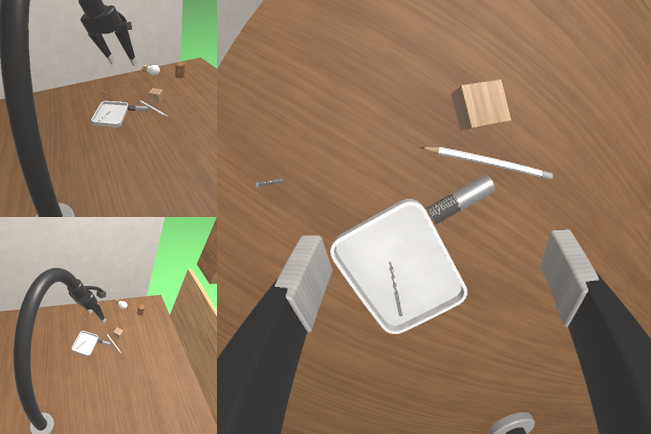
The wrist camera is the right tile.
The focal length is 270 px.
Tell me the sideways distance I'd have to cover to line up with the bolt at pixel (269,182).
left: 0.154 m
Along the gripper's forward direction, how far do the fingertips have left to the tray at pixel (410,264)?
approx. 0.120 m
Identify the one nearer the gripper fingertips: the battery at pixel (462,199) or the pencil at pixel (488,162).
the battery
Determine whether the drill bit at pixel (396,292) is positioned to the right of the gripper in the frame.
no
